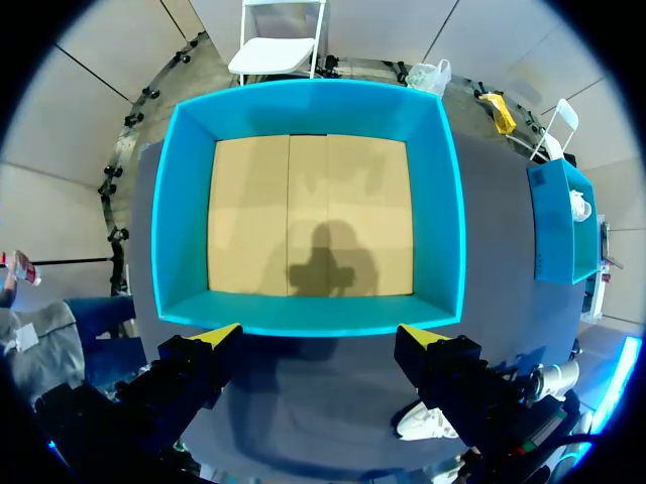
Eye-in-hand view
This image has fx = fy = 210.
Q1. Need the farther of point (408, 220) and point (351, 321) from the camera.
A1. point (408, 220)

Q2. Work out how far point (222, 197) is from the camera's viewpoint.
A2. roughly 33.8cm

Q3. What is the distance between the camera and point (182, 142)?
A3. roughly 23.5cm

